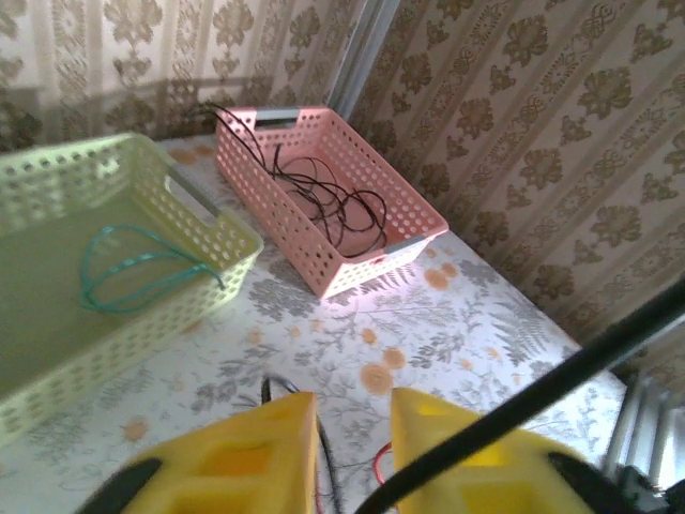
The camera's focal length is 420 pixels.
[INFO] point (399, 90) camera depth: 78.5 centimeters
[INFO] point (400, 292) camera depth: 57.4 centimeters
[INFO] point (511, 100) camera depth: 66.6 centimeters
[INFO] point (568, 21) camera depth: 58.3 centimeters
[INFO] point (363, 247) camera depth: 60.4 centimeters
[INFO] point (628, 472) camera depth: 50.1 centimeters
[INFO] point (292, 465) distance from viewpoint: 6.3 centimeters
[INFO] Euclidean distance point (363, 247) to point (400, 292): 8.5 centimeters
